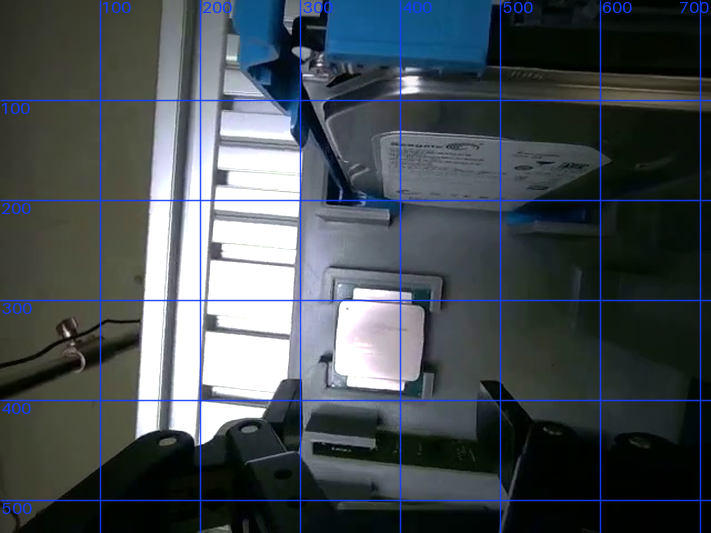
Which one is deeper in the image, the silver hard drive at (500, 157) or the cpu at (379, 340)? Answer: cpu
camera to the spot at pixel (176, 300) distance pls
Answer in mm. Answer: 244
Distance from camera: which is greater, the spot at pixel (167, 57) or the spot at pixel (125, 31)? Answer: spot at pixel (125, 31)
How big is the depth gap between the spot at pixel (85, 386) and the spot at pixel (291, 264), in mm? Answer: 940
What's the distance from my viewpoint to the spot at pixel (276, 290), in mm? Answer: 237
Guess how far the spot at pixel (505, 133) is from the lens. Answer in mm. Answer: 96
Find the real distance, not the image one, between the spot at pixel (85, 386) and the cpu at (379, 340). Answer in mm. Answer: 1249
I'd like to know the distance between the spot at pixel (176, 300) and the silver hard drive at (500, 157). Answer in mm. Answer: 195
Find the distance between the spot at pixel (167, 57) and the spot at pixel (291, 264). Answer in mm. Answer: 129
